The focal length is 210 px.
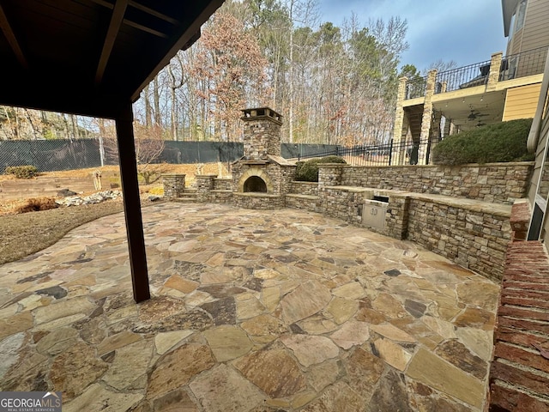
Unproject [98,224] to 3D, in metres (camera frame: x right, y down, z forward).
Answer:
(-5.45, 0.57, 6.60)

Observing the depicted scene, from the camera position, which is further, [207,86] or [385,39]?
[385,39]

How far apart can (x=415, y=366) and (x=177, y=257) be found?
154 inches

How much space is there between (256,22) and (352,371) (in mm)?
22140

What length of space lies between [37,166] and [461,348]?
1751 centimetres

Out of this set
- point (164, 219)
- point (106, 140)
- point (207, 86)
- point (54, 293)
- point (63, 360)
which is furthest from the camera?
point (207, 86)

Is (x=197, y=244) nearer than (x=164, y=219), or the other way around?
(x=197, y=244)

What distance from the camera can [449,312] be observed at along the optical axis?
260 cm

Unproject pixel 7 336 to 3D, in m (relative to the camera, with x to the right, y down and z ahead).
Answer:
(-2.83, 1.38, 2.26)

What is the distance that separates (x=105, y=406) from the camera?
62.6 inches

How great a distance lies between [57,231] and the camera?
18.6 ft

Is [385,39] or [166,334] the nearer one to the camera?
[166,334]

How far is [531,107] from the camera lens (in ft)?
24.7

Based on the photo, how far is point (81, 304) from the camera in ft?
9.15

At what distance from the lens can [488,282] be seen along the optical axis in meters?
3.27

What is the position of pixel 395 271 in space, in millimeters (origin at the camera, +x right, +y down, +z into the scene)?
(2070, 1119, 3641)

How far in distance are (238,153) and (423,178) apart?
13059mm

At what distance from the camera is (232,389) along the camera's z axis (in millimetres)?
1715

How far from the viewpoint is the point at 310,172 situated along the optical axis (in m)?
9.52

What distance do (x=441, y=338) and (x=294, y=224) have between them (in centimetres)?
460

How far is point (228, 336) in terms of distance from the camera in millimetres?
2262

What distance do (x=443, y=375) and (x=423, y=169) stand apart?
223 inches

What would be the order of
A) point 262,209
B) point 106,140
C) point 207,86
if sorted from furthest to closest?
point 207,86
point 106,140
point 262,209
